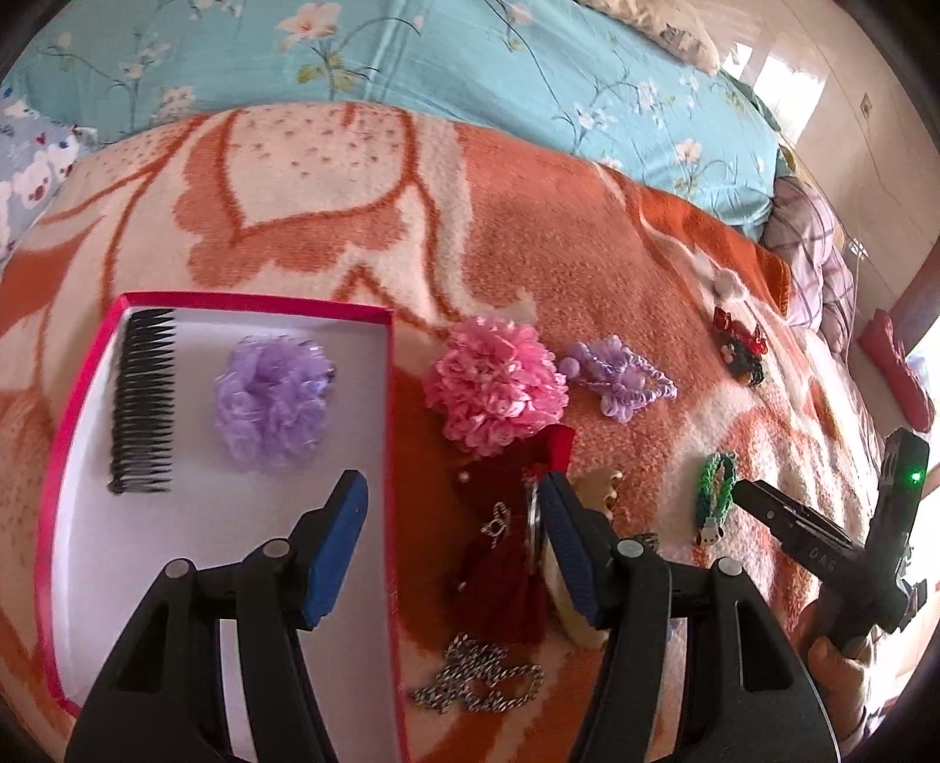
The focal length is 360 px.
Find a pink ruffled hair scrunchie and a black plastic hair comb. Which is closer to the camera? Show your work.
Pink ruffled hair scrunchie: pixel (497, 385), depth ~ 22.0 cm
Black plastic hair comb: pixel (144, 399), depth ~ 16.6 cm
Compare the depths: 16.6 < 22.0
Closer to the camera: black plastic hair comb
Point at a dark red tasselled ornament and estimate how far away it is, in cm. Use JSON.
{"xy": [506, 564], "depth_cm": 17.2}
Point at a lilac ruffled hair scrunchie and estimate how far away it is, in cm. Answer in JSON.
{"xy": [271, 402], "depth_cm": 17.6}
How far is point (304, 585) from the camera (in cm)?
6.4
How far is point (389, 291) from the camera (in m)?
0.28
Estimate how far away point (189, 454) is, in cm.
16.5
